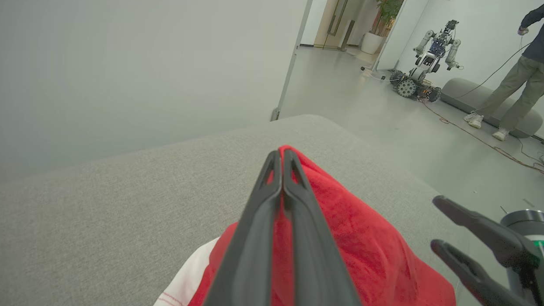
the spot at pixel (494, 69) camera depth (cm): 225
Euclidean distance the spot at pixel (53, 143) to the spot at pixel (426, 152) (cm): 202
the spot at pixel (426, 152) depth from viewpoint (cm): 160
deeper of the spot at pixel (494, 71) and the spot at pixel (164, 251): spot at pixel (494, 71)
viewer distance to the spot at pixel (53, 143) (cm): 47
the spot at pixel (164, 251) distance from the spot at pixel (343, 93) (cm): 214
